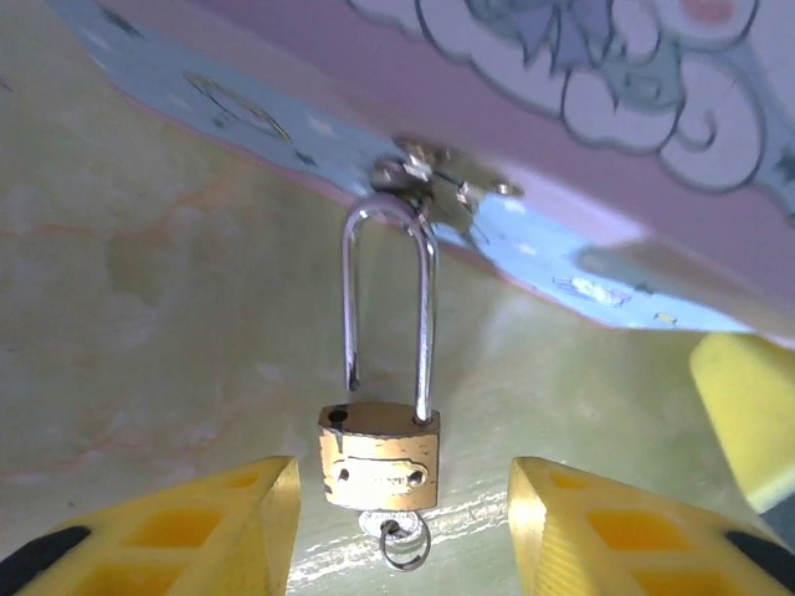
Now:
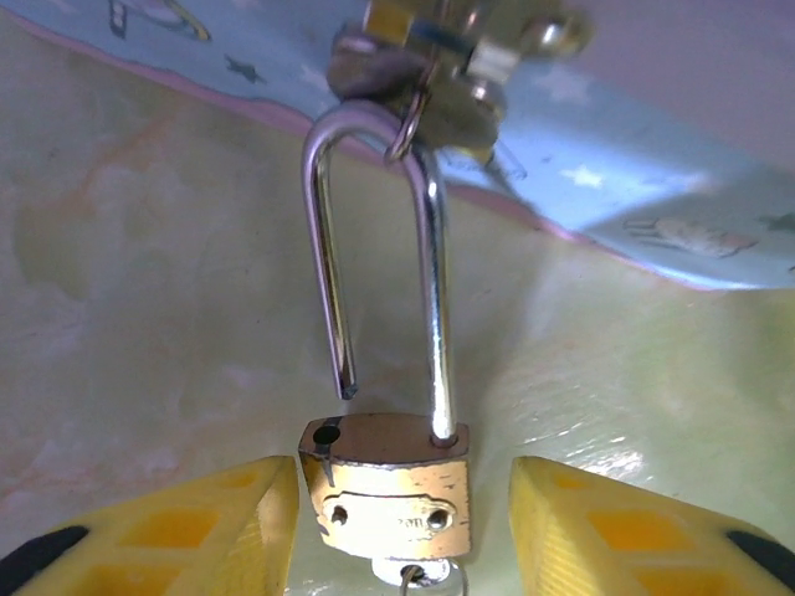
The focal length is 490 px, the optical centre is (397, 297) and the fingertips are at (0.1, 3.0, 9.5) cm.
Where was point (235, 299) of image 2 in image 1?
[270, 313]
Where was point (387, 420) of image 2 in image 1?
[381, 406]
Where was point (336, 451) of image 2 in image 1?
[346, 426]
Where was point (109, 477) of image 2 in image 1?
[164, 443]
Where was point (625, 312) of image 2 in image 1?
[555, 341]
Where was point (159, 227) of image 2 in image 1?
[217, 255]
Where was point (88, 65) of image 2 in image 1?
[173, 132]
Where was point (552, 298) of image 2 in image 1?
[503, 327]
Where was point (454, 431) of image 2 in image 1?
[430, 414]
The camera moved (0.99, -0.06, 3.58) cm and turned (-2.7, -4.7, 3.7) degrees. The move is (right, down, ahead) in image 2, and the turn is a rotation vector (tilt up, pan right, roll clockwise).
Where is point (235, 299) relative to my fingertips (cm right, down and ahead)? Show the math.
In image 1: (270, 313)
Lens distortion: small
With the camera's turn undone = (270, 313) rotated by (2.7, 4.7, -3.7) degrees = (313, 297)
Shift in x = 313 - 235 = 78 px
Pixels from centre = 313 - 397 = -84 px
Depth = (focal length × move right - pixels from centre × move ahead) / shift = (490 × 0.99 - (-84) × 3.58) / 78 = (485.1 - (-300.72)) / 78 = 785.82 / 78 = 10.1 cm
Right of the camera = (x - centre x) × depth / focal length = (235 - 397) × 10.1 / 490 = -3.3 cm
Down from the camera = (y - centre y) × depth / focal length = (299 - 297) × 10.1 / 490 = 0.0 cm
Offset = (right, down, depth) - fingertips = (-3.3, 0.0, 10.1) - (0.1, 3.0, 9.5) = (-3.4, -3.0, 0.6) cm
Would the fingertips close on that exact spot? no
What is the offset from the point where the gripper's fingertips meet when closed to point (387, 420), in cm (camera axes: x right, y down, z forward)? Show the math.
In image 1: (381, 406)
Lens distortion: small
With the camera's turn undone = (381, 406) rotated by (2.7, 4.7, -3.7) degrees = (427, 382)
Shift in x = 427 - 387 = 40 px
Pixels from centre = 427 - 397 = 30 px
Depth = (focal length × move right - pixels from centre × move ahead) / shift = (490 × 0.99 - 30 × 3.58) / 40 = (485.1 - 107.4) / 40 = 377.7 / 40 = 9.4 cm
Right of the camera = (x - centre x) × depth / focal length = (387 - 397) × 9.4 / 490 = -0.2 cm
Down from the camera = (y - centre y) × depth / focal length = (420 - 297) × 9.4 / 490 = 2.4 cm
Offset = (right, down, depth) - fingertips = (-0.2, 2.4, 9.4) - (0.1, 3.0, 9.5) = (-0.3, -0.6, -0.1) cm
Would the fingertips close on that exact spot? yes
